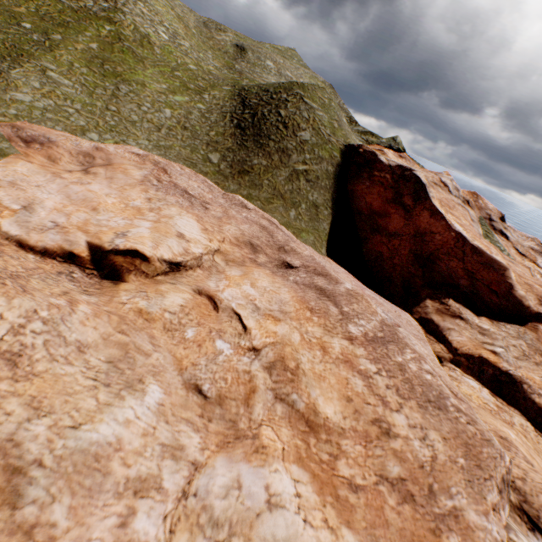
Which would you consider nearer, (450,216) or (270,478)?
(270,478)

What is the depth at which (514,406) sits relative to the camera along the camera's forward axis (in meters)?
18.5

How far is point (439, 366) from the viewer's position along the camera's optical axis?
15.6m

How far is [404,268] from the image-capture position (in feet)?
83.8

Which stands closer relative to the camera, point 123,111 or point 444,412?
point 444,412

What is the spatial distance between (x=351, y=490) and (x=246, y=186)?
77.7ft

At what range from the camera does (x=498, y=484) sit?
411 inches

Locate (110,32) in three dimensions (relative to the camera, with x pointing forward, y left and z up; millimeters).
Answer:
(32938, 19505, 28975)

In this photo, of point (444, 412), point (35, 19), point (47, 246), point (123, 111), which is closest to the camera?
point (444, 412)

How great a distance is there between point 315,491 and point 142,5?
6099 cm

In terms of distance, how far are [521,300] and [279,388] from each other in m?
25.3

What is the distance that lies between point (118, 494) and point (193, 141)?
28032mm

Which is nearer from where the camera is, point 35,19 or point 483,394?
point 483,394

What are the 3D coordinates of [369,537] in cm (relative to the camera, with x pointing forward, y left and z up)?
(875, -319, -860)

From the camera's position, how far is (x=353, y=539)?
859 centimetres

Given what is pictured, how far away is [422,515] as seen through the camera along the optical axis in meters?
9.30

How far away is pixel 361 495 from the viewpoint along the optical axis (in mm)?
9516

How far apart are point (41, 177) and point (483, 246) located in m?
34.9

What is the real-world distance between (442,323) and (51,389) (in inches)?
1020

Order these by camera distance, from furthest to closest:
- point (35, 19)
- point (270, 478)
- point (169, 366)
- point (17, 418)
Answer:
point (35, 19) > point (169, 366) > point (270, 478) > point (17, 418)

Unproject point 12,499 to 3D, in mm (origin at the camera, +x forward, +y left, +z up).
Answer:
(6777, 6470, -5708)

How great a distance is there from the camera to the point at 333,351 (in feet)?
45.3

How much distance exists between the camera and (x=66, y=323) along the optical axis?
34.1ft
